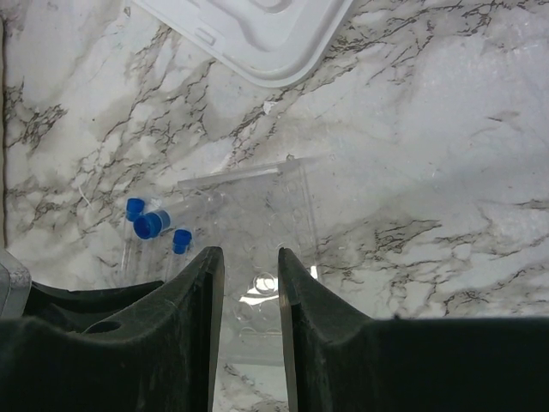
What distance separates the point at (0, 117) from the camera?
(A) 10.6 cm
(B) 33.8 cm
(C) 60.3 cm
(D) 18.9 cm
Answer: B
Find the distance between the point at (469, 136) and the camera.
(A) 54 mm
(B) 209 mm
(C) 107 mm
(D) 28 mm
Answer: B
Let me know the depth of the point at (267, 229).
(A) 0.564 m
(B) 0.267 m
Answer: B
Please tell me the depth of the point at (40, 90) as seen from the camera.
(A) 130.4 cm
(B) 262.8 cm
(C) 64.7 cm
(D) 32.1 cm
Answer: D
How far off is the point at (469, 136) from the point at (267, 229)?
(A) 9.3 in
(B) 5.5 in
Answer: B
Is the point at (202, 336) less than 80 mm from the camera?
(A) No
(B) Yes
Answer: A
